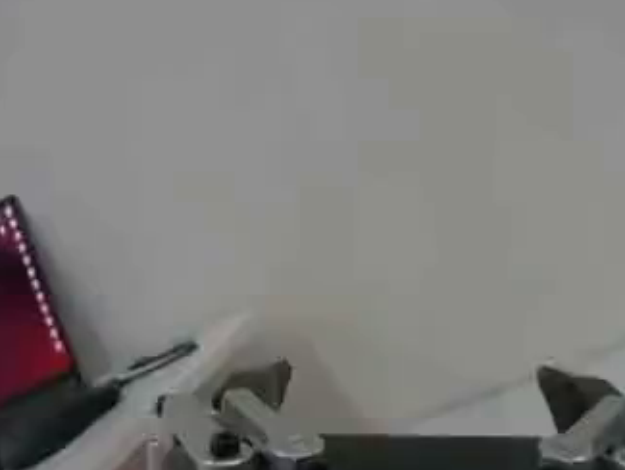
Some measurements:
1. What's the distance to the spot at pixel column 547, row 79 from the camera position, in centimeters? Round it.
60 centimeters
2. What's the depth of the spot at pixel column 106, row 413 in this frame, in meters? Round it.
0.62 meters
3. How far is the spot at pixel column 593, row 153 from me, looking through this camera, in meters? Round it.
0.61 meters
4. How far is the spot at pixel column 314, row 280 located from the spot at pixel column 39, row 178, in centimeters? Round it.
37 centimeters
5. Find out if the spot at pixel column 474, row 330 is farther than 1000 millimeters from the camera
No
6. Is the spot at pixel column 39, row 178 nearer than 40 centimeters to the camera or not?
No
